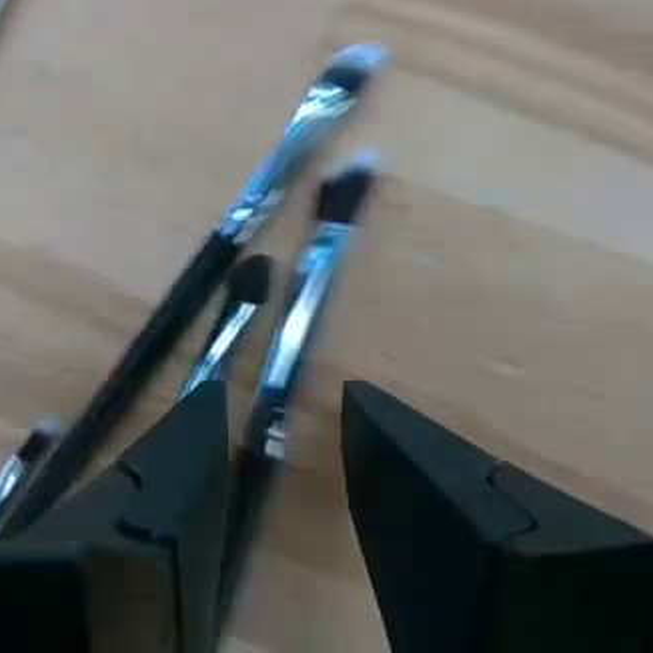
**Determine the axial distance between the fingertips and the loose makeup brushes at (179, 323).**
1.2 cm

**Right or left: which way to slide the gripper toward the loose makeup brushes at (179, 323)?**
Left

